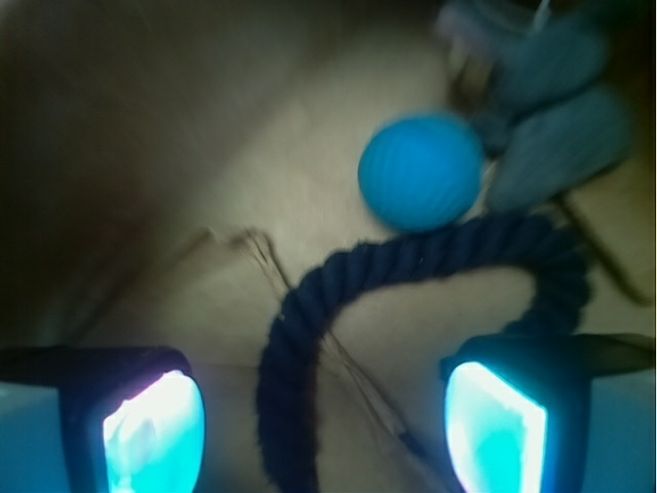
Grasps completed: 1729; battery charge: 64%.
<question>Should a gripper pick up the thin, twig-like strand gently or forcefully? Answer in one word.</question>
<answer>Gently</answer>
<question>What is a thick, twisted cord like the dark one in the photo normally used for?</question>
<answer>Tying or pulling things</answer>
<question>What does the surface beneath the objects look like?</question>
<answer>It is a plain, tan or beige surface in dim light.</answer>
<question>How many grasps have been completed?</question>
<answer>1729 grasps have been completed.</answer>
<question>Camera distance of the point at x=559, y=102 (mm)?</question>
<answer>Approximately 98mm.</answer>
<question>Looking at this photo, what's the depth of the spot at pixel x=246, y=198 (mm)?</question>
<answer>About 136mm.</answer>
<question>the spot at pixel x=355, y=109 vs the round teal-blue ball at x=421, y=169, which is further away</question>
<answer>Farther: the spot at pixel x=355, y=109</answer>
